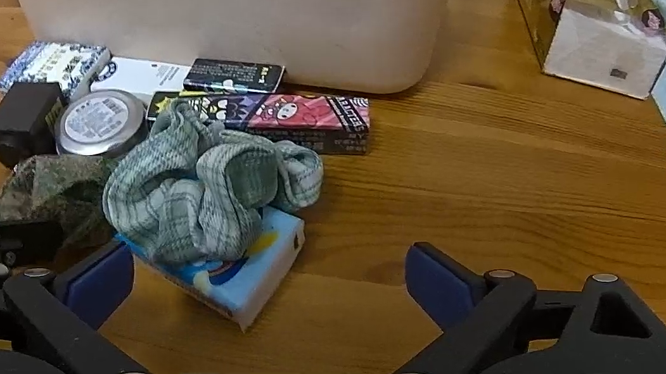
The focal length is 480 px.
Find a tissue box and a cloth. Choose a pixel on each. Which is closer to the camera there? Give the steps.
Tissue box: pixel (584, 40), depth ≈ 26.7 cm
Cloth: pixel (186, 194), depth ≈ 17.0 cm
Depths: 17.0 < 26.7
Closer: cloth
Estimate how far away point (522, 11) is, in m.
0.353
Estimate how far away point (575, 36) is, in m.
0.267
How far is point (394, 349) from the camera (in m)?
0.173
